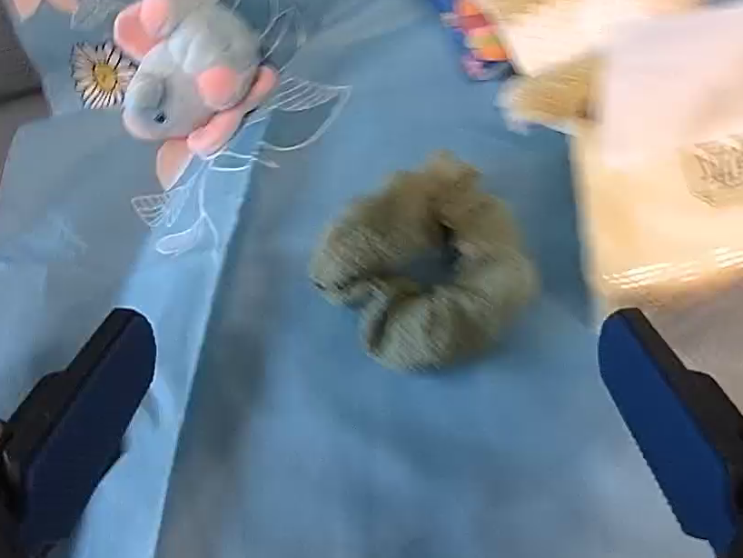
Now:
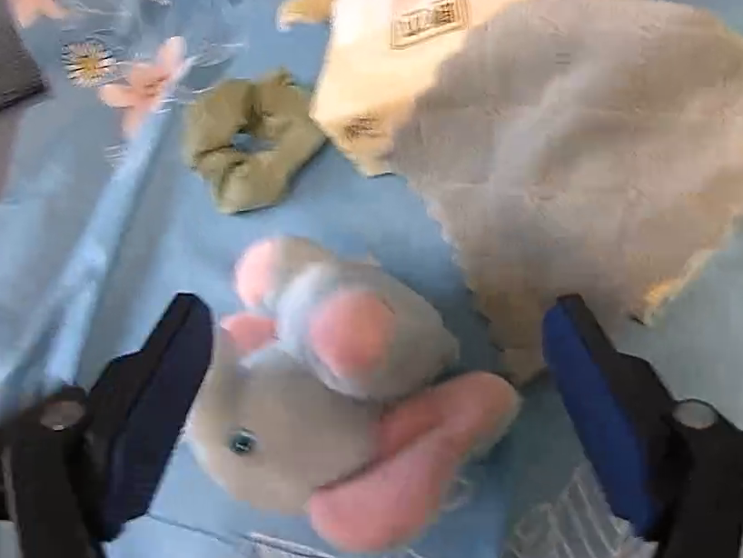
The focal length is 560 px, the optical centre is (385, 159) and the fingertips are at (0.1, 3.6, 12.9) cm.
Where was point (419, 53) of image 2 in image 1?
[732, 212]
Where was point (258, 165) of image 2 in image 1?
[455, 313]
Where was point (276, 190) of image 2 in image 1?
[481, 351]
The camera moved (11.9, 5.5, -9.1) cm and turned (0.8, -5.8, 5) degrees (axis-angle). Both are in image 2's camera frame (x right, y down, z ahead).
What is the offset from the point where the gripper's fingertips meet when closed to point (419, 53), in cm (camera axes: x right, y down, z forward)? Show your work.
In image 1: (732, 212)
Lens distortion: too large to triangulate
Estimated depth ≈ 23.8 cm
Right of the camera = (x - centre x) * depth / focal length = (419 - 385) * 23.8 / 560 = 1.4 cm
Down from the camera = (y - centre y) * depth / focal length = (53 - 159) * 23.8 / 560 = -4.5 cm
From the fingertips = (right, down, depth) - fingertips = (1.4, -4.5, 23.8) - (0.1, 3.6, 12.9) = (1.3, -8.1, 10.9) cm
Between the fingers? no
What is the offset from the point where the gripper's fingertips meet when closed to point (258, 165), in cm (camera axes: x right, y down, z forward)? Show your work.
In image 1: (455, 313)
Lens distortion: small
Without the rotation = (455, 313) rotated by (-0.8, 5.8, -5) degrees = (528, 315)
Shift in x = 528 - 258 = 270 px
Pixels from centre = 528 - 385 = 143 px
Depth = (focal length * move right - pixels from centre * move ahead) / shift = (560 * 11.9 - 143 * (-9.1)) / 270 = (6664 - (-1301.3)) / 270 = 7965.3 / 270 = 29.5 cm
Right of the camera = (x - centre x) * depth / focal length = (258 - 385) * 29.5 / 560 = -6.7 cm
Down from the camera = (y - centre y) * depth / focal length = (165 - 159) * 29.5 / 560 = 0.3 cm
From the fingertips = (right, down, depth) - fingertips = (-6.7, 0.3, 29.5) - (0.1, 3.6, 12.9) = (-6.8, -3.3, 16.6) cm
Between the fingers? no
